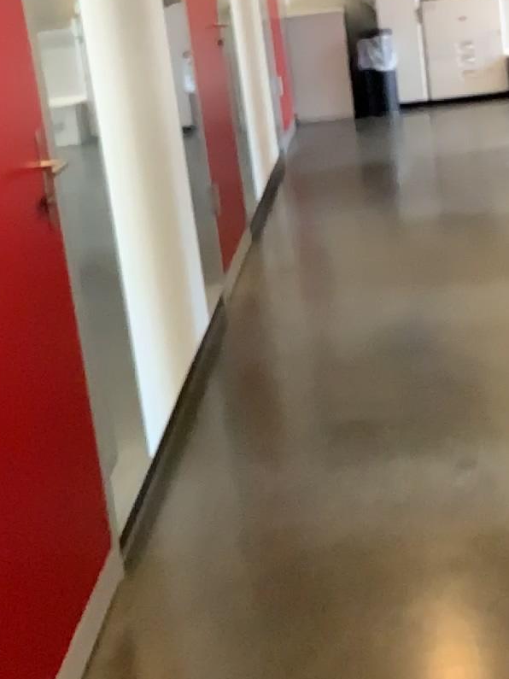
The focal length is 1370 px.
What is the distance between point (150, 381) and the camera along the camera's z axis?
4.17m

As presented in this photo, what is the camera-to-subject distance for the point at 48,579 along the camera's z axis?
9.76 feet

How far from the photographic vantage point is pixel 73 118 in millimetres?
3636

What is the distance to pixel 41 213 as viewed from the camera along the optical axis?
10.00 feet

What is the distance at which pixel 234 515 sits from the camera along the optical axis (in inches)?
146

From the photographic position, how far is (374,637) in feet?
9.96
